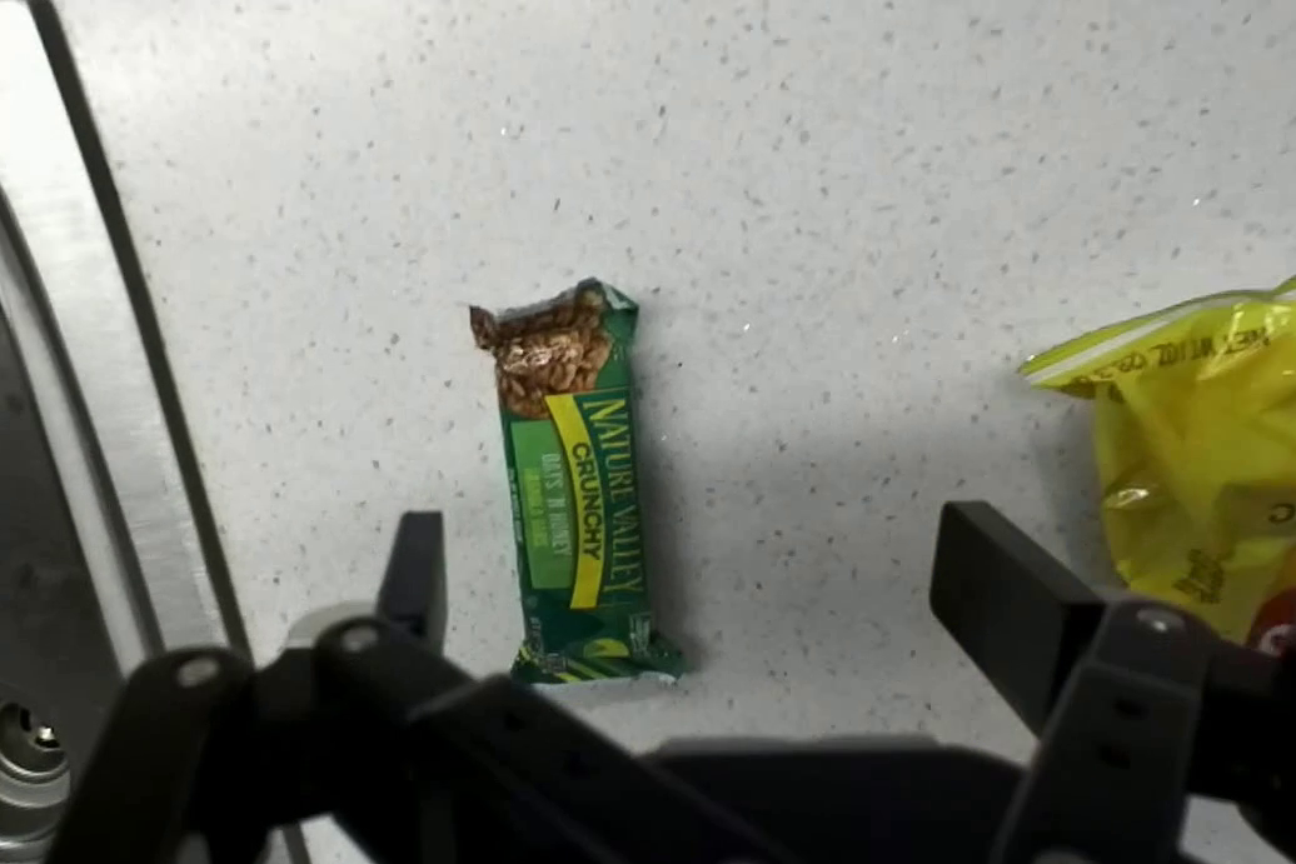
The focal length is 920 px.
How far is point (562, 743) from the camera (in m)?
0.090
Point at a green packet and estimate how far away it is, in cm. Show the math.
Position in the image: (557, 341)
Edge pixels: (554, 297), (599, 678)
Span in pixels = sqrt((599 - 554)^2 + (678 - 297)^2) = 384 px
True span ≈ 11.9 cm
Depth = focal length * true span / span in pixels = 920 * 11.9 / 384 = 28.5 cm
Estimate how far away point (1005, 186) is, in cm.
26.4
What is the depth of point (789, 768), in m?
0.095
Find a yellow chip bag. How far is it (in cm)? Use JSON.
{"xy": [1191, 373], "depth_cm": 24.2}
